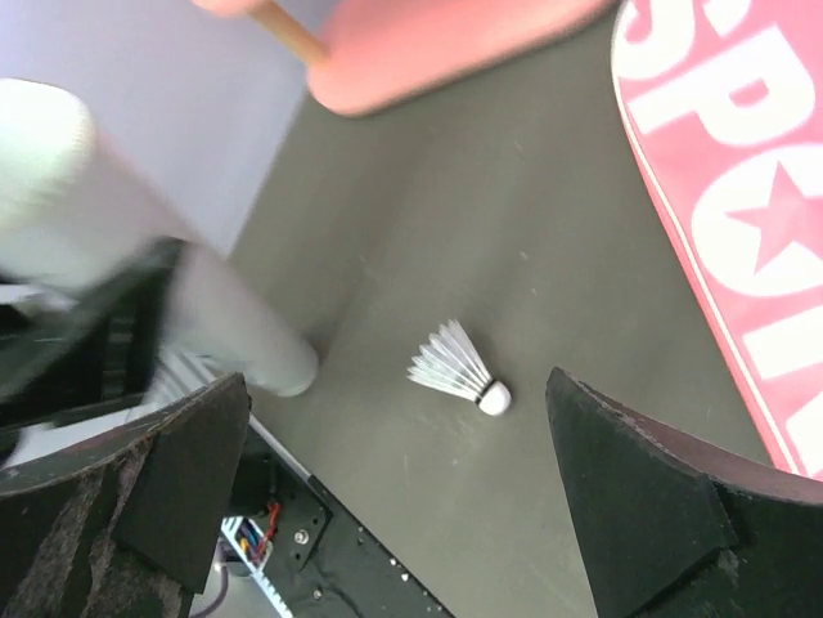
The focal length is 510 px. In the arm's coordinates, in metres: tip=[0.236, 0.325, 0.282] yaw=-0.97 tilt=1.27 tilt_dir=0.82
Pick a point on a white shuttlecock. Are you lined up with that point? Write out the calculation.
White shuttlecock: pixel (450, 366)
Going straight down, the gripper lands at: (616, 441)
Offset right in the image ≈ -0.109 m
Offset up in the image ≈ 0.060 m
Image right, in the arm's axes = (cos(yaw), sin(yaw)) = (cos(-0.97), sin(-0.97)) = (0.565, -0.825)
Image up, in the arm's axes = (-sin(yaw), cos(yaw)) = (0.825, 0.565)
Move = offset right * image right + offset up * image up = -0.109 * (0.565, -0.825) + 0.060 * (0.825, 0.565) = (-0.012, 0.124) m
Target = tip + move = (0.236, 0.325) + (-0.012, 0.124) = (0.224, 0.449) m
Length of the move = sqrt((-0.012)^2 + 0.124^2) = 0.125 m
Lined up (within 0.02 m)? 0.125 >= 0.02, so no
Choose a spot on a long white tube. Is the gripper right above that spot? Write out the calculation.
Long white tube: pixel (79, 211)
Going straight down, the gripper lands at: (616, 441)
Offset right in the image ≈ -0.105 m
Offset up in the image ≈ 0.065 m
Image right, in the arm's axes = (cos(yaw), sin(yaw)) = (cos(-0.97), sin(-0.97)) = (0.565, -0.825)
Image up, in the arm's axes = (-sin(yaw), cos(yaw)) = (0.825, 0.565)
Move = offset right * image right + offset up * image up = -0.105 * (0.565, -0.825) + 0.065 * (0.825, 0.565) = (-0.006, 0.123) m
Target = tip + move = (0.236, 0.325) + (-0.006, 0.123) = (0.230, 0.448) m
Length of the move = sqrt((-0.006)^2 + 0.123^2) = 0.123 m
Lined up (within 0.02 m)? 0.123 >= 0.02, so no
